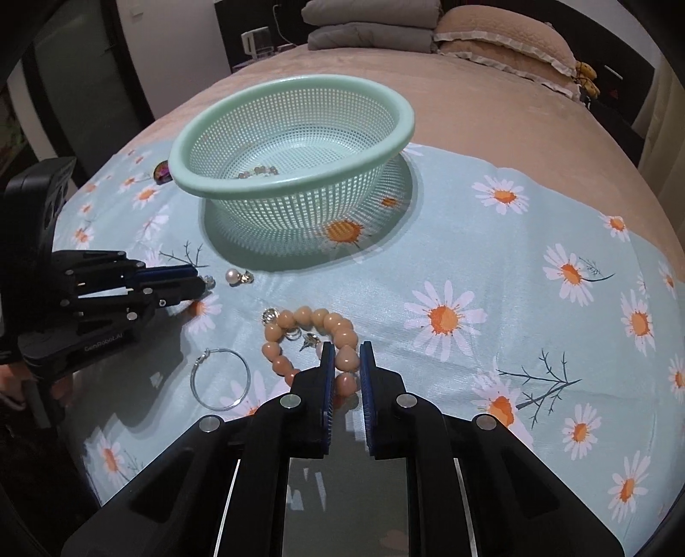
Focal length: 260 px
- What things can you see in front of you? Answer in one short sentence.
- I can see a plastic basket, a beaded bracelet, a hoop, a small pearl piece, a floral cloth, pillows and black grippers.
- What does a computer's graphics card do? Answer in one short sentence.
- It processes and produces the images shown on the screen.
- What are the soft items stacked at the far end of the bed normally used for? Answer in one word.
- Sleeping
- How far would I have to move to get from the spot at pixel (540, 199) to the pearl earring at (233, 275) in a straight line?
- 0.292 m
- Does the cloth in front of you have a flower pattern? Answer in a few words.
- Yes, it has flowers.
